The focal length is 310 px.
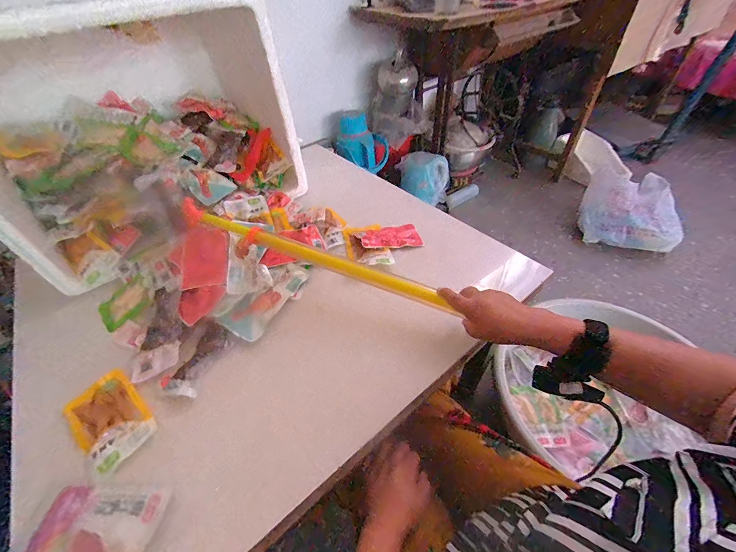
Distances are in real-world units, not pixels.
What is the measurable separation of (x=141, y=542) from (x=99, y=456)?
124 mm

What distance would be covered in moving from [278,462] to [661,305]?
4.181 feet

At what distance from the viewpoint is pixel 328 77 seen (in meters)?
1.158

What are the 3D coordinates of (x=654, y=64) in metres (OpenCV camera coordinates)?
(1.265, -0.931, 1.377)

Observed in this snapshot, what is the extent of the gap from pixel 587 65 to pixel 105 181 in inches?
63.23

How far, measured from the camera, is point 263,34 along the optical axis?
535 mm

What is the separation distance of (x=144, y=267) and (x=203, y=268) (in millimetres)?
135

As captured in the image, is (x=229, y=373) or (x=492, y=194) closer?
(x=229, y=373)

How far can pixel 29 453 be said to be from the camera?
40.3 centimetres

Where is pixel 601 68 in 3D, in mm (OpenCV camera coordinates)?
(887, -786, 1186)

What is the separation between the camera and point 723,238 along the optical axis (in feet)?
3.744

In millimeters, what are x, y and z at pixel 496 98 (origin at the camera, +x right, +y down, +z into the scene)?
(549, -760, 1335)

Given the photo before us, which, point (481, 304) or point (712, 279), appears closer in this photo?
point (481, 304)

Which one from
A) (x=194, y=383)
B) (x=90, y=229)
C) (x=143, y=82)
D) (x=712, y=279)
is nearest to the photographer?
(x=194, y=383)

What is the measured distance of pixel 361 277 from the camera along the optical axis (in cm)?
50.0

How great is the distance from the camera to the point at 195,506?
351 mm

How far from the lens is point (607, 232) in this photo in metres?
1.188

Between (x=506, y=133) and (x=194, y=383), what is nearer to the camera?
(x=194, y=383)

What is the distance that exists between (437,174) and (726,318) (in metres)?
1.038

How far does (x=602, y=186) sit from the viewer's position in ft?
3.999

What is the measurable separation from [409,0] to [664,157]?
158.6cm

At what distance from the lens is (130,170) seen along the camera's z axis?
0.618 meters

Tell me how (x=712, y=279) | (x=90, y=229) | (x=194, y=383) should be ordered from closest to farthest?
(x=194, y=383) → (x=90, y=229) → (x=712, y=279)
